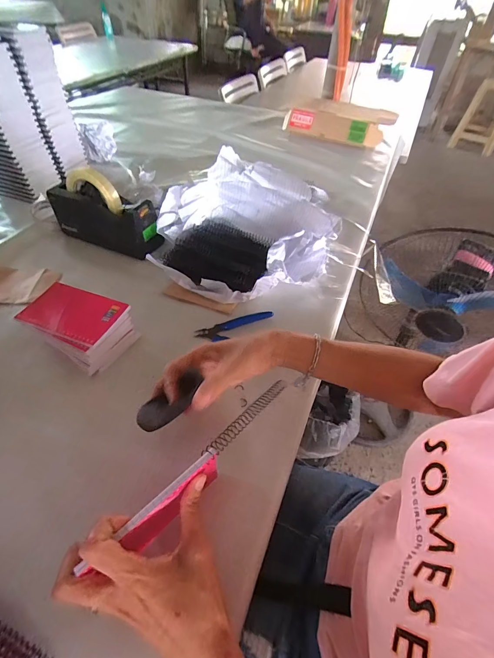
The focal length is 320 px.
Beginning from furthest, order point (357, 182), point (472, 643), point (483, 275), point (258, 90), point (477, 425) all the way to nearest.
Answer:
point (258, 90), point (357, 182), point (483, 275), point (477, 425), point (472, 643)

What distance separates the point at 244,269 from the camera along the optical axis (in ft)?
1.735

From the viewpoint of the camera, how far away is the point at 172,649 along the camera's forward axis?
229 millimetres

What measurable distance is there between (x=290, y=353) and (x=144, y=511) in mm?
217

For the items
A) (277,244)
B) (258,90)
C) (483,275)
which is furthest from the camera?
(258,90)

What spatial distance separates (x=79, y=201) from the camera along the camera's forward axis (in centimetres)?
56.7

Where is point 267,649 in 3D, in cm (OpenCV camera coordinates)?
(2.6, 40.3, 40.3)

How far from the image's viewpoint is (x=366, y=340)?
1.469m

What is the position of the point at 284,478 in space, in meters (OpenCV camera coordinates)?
(0.043, 0.172, 0.370)

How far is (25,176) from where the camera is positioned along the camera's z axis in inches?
26.03

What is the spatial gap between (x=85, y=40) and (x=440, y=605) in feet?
9.910

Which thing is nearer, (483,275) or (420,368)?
(420,368)

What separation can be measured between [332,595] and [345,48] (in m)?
1.349

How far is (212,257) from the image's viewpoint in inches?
21.17

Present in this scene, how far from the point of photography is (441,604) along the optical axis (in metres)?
0.192

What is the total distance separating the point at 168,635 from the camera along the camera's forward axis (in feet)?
0.759

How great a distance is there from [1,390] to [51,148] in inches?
21.79

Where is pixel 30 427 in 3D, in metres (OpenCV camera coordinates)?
(-0.263, 0.119, 0.389)

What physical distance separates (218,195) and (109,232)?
0.214m

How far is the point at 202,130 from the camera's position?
3.258 feet

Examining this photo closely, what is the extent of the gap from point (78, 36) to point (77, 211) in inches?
92.49

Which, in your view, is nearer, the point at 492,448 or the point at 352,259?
the point at 492,448

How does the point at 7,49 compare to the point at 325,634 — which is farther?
the point at 7,49
